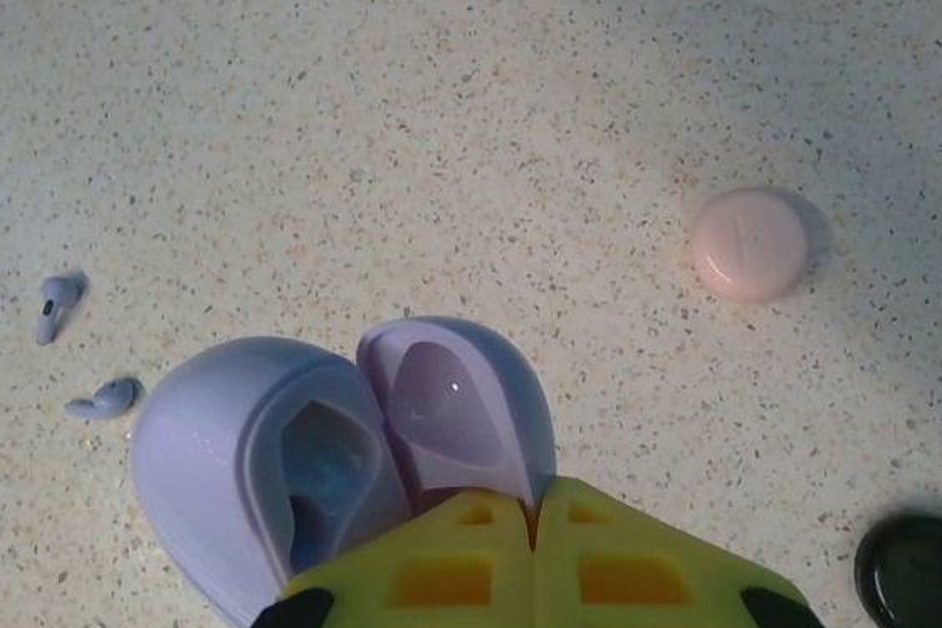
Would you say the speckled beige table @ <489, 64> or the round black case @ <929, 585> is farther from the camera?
The speckled beige table
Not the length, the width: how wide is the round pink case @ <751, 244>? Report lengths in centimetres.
4.9 centimetres
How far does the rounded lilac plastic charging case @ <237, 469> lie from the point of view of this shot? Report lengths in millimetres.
67 millimetres
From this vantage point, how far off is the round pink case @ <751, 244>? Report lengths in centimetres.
27.1 centimetres
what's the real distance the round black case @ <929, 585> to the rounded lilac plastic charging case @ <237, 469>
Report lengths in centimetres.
26.2 centimetres
